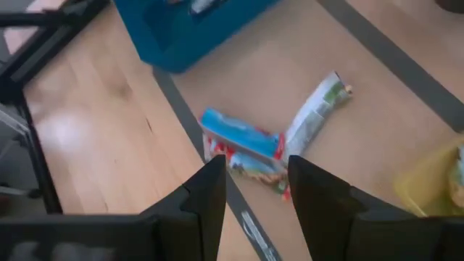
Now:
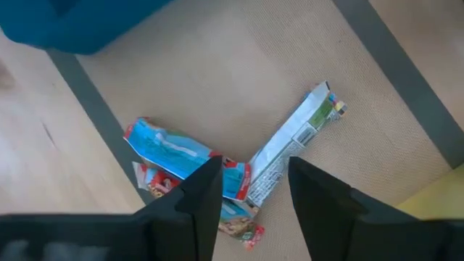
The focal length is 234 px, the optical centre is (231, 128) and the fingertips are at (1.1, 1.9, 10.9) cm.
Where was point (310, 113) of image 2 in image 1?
[324, 92]
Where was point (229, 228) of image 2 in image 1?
[268, 178]
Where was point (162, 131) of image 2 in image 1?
[222, 114]
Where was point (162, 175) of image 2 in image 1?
[222, 144]
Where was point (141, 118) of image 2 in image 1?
[209, 108]
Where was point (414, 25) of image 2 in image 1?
[407, 31]
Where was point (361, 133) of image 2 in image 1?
[369, 107]
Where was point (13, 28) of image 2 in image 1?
[143, 54]
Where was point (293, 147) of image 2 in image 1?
[313, 117]
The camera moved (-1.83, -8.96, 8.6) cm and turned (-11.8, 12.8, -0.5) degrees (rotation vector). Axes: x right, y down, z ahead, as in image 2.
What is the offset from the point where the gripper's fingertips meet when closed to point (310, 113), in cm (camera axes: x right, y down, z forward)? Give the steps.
Same point in image 1: (324, 92)
Lens distortion: small
With the camera's turn undone = (324, 92) rotated by (11.8, -12.8, 0.5) degrees = (271, 45)
Disparity in y = 45 - 113 = -68 px
Pixels from centre = 45 - 128 = -83 px
Depth = (focal length * move down - pixels from centre * move ahead) / disparity = (234 * (-8.96) - (-83) * 8.6) / (-68) = (-2096.64 - (-713.8)) / (-68) = -1382.84 / (-68) = 20.3 cm
Right of the camera = (x - centre x) * depth / focal length = (310 - 231) * 20.3 / 234 = 6.9 cm
Down from the camera = (y - centre y) * depth / focal length = (113 - 128) * 20.3 / 234 = -1.3 cm
Offset = (right, down, depth) - fingertips = (6.9, -1.3, 20.3) - (1.1, 1.9, 10.9) = (5.8, -3.2, 9.4) cm
Would closing now pinch that exact spot? no
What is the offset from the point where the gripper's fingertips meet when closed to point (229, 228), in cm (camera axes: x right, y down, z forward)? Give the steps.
Same point in image 1: (268, 178)
Lens distortion: small
With the camera's turn undone = (268, 178) rotated by (11.8, -12.8, 0.5) degrees = (215, 129)
Disparity in y = 129 - 228 = -99 px
Pixels from centre = 129 - 128 = 1 px
Depth = (focal length * move down - pixels from centre * move ahead) / disparity = (234 * (-8.96) - 1 * 8.6) / (-99) = (-2096.64 - 8.6) / (-99) = -2105.24 / (-99) = 21.3 cm
Right of the camera = (x - centre x) * depth / focal length = (229 - 231) * 21.3 / 234 = -0.2 cm
Down from the camera = (y - centre y) * depth / focal length = (228 - 128) * 21.3 / 234 = 9.1 cm
Offset = (right, down, depth) - fingertips = (-0.2, 9.1, 21.3) - (1.1, 1.9, 10.9) = (-1.3, 7.2, 10.4) cm
Would closing now pinch that exact spot? no
